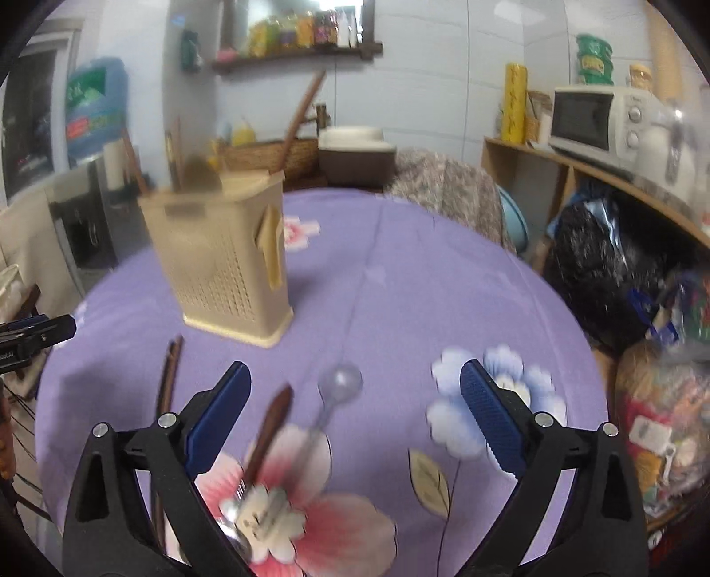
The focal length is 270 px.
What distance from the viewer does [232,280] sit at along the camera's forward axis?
22.0 cm

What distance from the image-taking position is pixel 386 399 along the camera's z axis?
0.215 meters

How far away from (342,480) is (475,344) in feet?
0.614

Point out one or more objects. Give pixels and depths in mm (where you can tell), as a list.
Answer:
- clear plastic spoon (337, 391)
- brown-handled utensil (271, 426): 182 mm
- rice cooker (355, 151): 685 mm
- microwave (595, 118)

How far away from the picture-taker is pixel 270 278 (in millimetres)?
240

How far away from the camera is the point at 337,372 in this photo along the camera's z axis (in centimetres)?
23.7

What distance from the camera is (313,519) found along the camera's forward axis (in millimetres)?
130

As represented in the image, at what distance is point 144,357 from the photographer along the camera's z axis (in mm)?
231

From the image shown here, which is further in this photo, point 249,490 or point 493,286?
point 493,286

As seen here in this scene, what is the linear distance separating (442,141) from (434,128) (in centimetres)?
7.0

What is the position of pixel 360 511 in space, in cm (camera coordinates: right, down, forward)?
(0.3, 15.0, 13.7)

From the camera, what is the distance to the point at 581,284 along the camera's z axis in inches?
18.23

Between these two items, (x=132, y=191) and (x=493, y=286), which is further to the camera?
(x=132, y=191)

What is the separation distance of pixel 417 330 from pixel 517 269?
232 millimetres

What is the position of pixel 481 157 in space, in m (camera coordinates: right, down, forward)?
(0.602, -0.613, 1.098)

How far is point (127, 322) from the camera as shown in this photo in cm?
27.1

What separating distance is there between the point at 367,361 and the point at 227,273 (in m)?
0.150

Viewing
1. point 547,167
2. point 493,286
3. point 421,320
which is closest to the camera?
point 421,320
